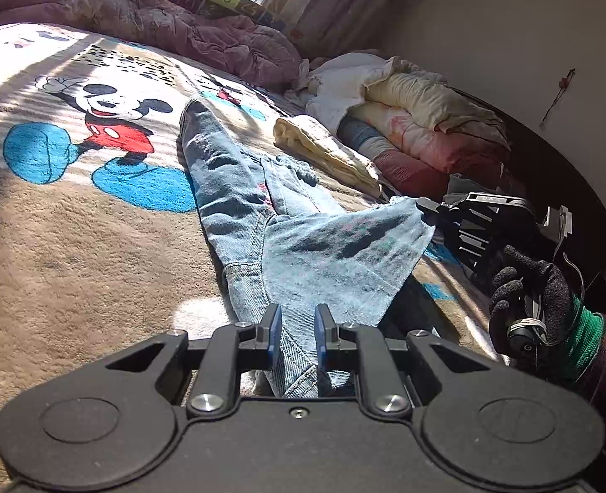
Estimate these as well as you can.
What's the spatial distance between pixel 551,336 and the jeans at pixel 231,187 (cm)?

30.8 centimeters

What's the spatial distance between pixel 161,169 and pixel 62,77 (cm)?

32.9 centimeters

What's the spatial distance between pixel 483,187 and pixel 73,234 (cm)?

91.7 centimeters

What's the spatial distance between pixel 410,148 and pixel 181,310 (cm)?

89.9 centimeters

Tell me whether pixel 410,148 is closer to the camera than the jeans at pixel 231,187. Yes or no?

no

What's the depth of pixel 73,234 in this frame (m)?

0.161 meters

